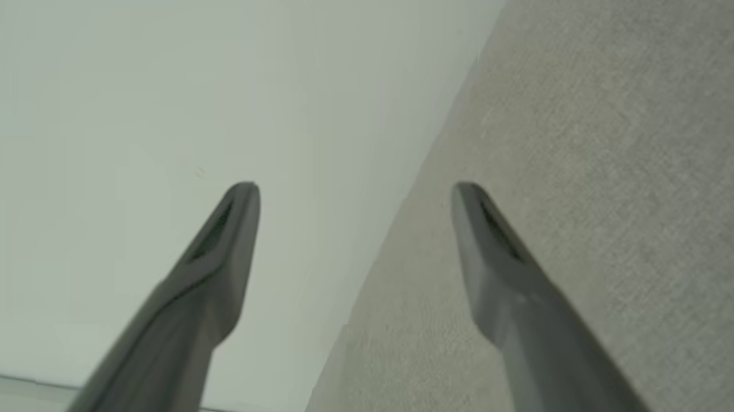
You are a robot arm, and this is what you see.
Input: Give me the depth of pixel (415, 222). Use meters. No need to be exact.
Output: roughly 0.46 meters
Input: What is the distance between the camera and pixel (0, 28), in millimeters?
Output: roughly 574 millimeters
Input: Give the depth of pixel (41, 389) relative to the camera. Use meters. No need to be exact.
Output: roughly 1.02 meters
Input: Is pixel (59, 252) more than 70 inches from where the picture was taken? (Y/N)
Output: N
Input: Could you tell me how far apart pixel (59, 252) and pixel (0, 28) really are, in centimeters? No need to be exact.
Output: roughly 40 centimeters
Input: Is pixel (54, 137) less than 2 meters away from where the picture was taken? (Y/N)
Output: Y
